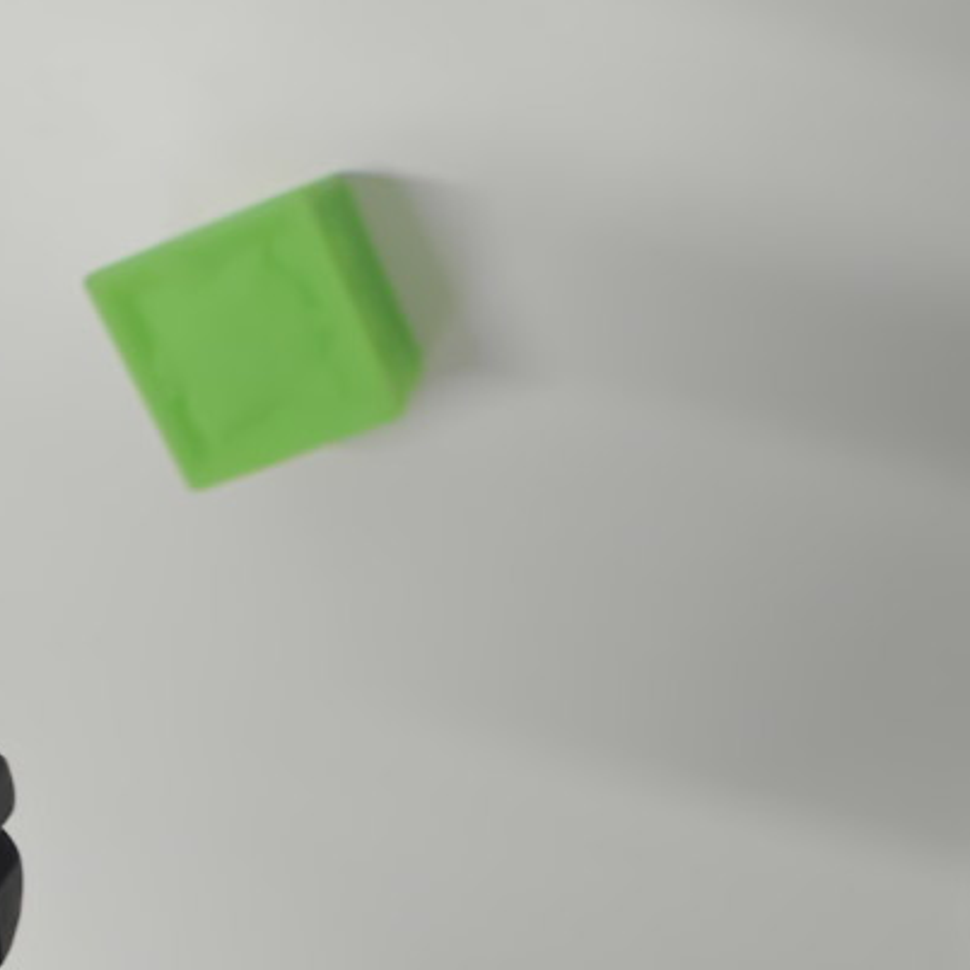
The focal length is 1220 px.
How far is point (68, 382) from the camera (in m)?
0.331
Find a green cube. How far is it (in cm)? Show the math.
Pixel: (261, 334)
Edges: (140, 388), (390, 284)
Size in pixels = √((390 - 140)² + (388 - 284)²) = 271 px
Physical size ≈ 6.7 cm
Distance from the camera = focal length · physical size / size in pixels = 1220 · 6.7 / 271 = 30.2 cm
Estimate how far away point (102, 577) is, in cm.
34.7
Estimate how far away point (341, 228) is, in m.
0.292
